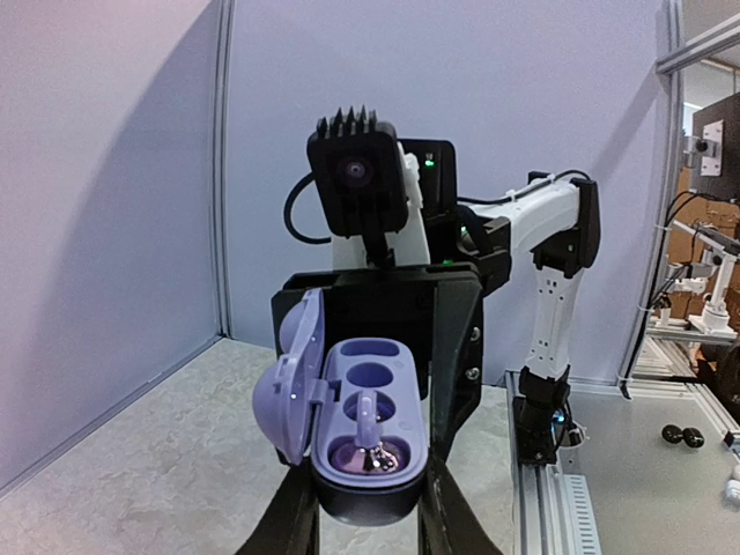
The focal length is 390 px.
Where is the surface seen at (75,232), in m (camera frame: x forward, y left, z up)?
(0.542, 0.495, 0.066)

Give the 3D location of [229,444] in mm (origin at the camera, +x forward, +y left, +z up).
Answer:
(587, 229, -288)

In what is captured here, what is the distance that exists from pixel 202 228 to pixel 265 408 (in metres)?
0.921

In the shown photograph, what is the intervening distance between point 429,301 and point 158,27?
0.815 metres

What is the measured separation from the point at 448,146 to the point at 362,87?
0.603 m

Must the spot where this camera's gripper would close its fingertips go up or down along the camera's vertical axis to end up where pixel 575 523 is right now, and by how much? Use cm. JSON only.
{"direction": "down", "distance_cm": 30.7}

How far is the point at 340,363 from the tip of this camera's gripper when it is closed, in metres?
0.034

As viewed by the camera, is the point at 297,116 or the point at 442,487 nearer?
the point at 442,487

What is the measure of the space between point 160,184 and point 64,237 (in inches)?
10.26

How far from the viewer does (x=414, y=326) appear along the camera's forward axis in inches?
7.37

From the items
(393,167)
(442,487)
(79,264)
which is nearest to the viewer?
(442,487)

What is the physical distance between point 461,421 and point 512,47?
2.549ft

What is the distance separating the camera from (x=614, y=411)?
0.685 metres

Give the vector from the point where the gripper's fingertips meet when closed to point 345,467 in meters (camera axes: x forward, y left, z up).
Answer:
(-0.016, 0.005, 0.011)

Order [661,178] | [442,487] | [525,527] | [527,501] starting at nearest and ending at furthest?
1. [442,487]
2. [525,527]
3. [527,501]
4. [661,178]

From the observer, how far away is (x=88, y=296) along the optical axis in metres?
0.582

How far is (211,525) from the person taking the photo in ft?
1.383

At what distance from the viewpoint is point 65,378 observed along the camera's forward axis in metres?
0.529

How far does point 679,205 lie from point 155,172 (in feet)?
3.634

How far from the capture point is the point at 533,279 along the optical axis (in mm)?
797

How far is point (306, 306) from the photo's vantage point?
110 millimetres

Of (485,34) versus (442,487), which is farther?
(485,34)

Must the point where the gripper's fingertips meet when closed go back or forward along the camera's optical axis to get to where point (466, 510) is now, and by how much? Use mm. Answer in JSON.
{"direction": "back", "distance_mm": 25}

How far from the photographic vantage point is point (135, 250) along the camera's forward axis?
69.1 centimetres

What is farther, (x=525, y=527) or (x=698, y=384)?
(x=698, y=384)

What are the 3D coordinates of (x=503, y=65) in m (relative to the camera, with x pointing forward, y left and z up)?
(0.692, -0.277, 0.418)

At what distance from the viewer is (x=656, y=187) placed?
0.661m
